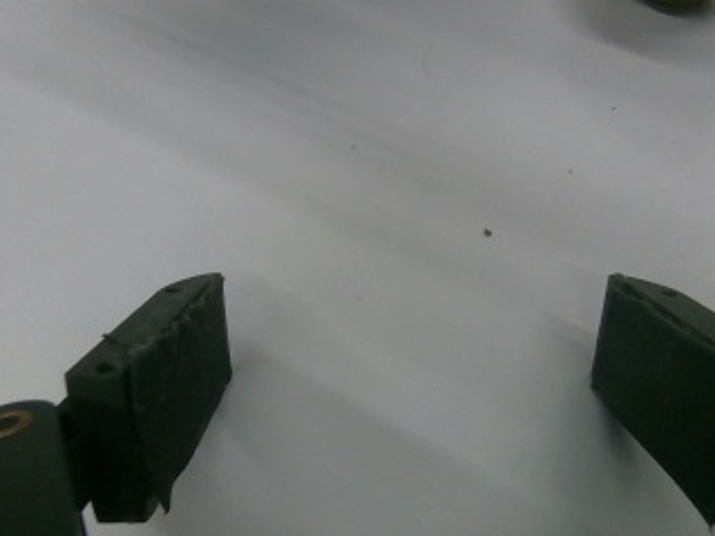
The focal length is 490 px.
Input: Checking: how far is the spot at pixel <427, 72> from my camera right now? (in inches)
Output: About 5.6 in.
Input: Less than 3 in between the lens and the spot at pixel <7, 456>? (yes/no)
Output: yes
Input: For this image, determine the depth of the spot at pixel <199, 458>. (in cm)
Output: 9.6 cm from the camera.
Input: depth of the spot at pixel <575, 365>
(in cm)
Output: The camera is 10.4 cm from the spot at pixel <575, 365>.
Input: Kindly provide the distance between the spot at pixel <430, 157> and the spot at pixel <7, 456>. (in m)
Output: It's about 0.107 m.
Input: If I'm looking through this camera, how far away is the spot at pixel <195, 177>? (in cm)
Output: Estimated at 12.7 cm.
